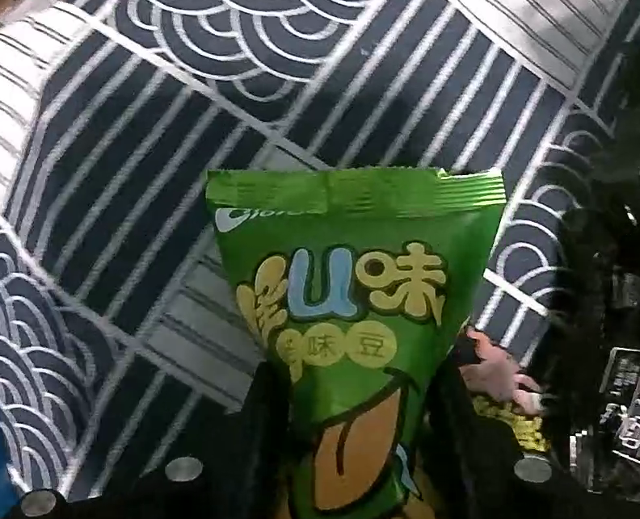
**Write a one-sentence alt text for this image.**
A green snack packet with Chinese lettering sits between two black gripper fingers above a patterned cloth.

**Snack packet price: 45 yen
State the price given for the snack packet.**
45 yen

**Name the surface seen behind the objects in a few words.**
A dark navy and white patterned cloth

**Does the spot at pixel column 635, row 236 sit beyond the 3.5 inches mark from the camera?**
yes

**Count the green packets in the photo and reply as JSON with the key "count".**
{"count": 1}

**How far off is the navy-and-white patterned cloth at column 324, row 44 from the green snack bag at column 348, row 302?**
about 3.4 inches

